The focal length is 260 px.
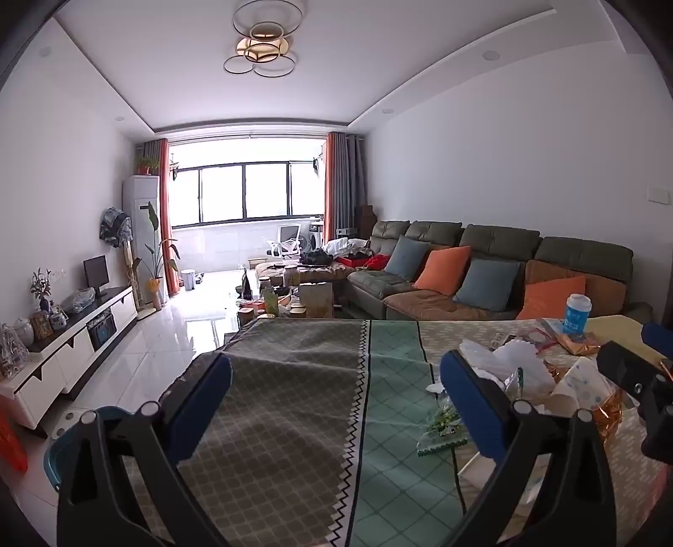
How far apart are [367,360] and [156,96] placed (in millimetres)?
3051

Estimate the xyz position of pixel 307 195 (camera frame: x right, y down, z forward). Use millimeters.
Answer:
(-624, -1653, 4930)

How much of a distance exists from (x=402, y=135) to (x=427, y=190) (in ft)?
2.975

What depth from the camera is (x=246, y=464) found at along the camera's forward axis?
16.6 cm

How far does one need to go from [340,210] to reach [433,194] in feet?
5.219

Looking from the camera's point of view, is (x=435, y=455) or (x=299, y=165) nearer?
(x=435, y=455)

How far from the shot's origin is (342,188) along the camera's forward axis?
145.02 inches

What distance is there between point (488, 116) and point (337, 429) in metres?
2.406

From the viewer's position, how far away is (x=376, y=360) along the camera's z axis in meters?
0.333

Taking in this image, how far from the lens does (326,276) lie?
242.9 cm

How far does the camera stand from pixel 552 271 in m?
1.111

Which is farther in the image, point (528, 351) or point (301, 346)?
point (301, 346)

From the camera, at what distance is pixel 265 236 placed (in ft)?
15.558

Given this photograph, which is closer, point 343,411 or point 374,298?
point 343,411

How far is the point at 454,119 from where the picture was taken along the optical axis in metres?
1.976

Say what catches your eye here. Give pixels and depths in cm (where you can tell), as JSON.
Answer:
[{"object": "long green sofa", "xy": [499, 241], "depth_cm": 154.7}, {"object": "cloth-covered table", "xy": [295, 379], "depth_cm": 29.3}, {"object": "low TV cabinet", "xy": [76, 337]}]

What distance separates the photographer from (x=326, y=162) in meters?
3.582

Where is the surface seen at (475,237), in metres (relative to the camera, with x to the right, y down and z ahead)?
(1.042, -0.313, 1.761)
